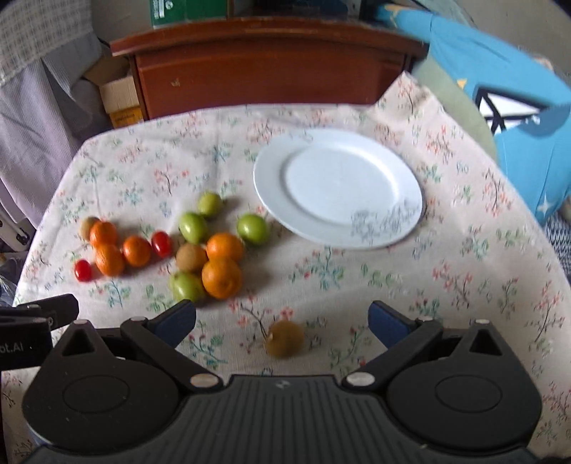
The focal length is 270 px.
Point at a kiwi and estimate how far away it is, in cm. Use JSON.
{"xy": [284, 339], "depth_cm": 18.3}
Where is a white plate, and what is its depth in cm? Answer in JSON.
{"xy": [334, 186], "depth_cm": 30.7}
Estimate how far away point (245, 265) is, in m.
0.243
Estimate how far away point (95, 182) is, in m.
0.307
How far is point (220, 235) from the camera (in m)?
0.229
